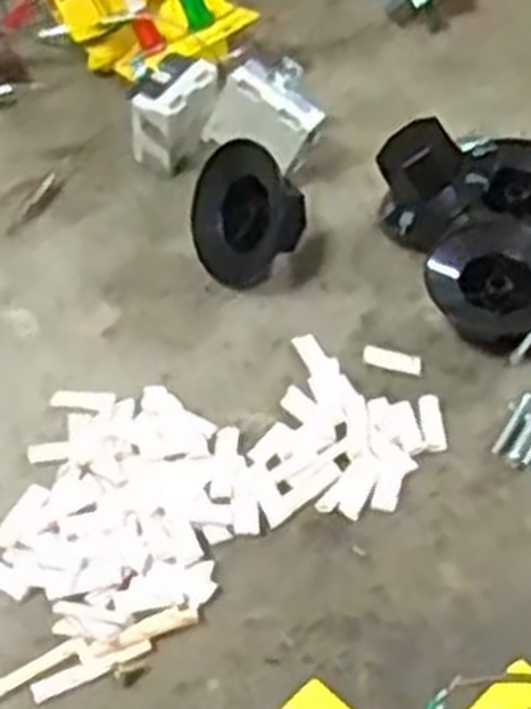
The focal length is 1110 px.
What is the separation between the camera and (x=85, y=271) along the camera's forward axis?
16.12 inches

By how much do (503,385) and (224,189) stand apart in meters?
0.123

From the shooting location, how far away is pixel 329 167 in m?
0.446

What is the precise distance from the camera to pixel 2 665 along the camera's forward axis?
0.993 ft

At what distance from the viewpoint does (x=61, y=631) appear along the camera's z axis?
306 mm

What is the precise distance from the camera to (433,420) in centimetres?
35.4

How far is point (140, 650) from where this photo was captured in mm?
301

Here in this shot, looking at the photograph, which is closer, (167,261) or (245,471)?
(245,471)

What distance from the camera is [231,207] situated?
15.91 inches

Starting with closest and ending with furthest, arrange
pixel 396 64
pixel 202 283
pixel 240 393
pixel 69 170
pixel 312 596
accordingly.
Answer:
pixel 312 596
pixel 240 393
pixel 202 283
pixel 69 170
pixel 396 64

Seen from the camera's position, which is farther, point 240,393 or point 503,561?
point 240,393

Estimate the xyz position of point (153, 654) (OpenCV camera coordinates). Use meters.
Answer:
(-0.031, 0.083, 0.301)

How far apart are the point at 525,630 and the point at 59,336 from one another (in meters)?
0.187

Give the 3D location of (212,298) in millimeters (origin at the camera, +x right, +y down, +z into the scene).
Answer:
(-19, -20, 400)

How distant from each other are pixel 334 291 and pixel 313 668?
0.489 feet

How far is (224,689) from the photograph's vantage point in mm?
296

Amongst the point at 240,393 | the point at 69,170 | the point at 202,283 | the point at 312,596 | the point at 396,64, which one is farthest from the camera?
the point at 396,64

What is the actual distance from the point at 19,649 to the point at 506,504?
0.491 ft

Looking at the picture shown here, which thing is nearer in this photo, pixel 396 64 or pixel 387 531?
pixel 387 531

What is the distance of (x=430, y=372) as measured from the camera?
369 millimetres

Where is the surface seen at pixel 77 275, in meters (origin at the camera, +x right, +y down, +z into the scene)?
(-0.068, -0.028, 0.408)

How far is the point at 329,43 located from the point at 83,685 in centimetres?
31.1

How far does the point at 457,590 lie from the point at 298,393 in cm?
8.5
